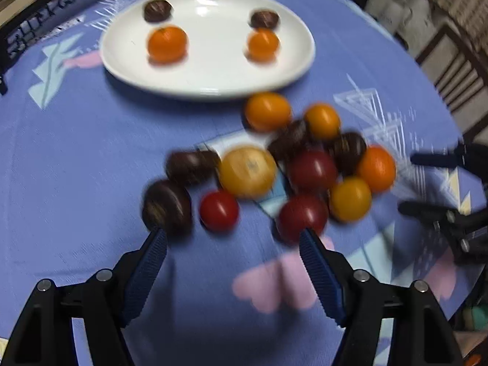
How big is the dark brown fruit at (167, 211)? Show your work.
Actual size ~ 3.6 cm
Edges: (167, 180), (167, 234)
Apparent size = 234 - 180 = 54 px
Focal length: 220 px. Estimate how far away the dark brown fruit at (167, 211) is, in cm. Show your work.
Distance from the camera = focal length * actual size / apparent size = 220 * 3.6 / 54 = 14.7 cm
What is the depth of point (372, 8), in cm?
97.0
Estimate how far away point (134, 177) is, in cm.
17.5
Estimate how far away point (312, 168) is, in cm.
15.7
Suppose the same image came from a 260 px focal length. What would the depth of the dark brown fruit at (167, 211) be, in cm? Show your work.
Distance from the camera = focal length * actual size / apparent size = 260 * 3.6 / 54 = 17.3 cm
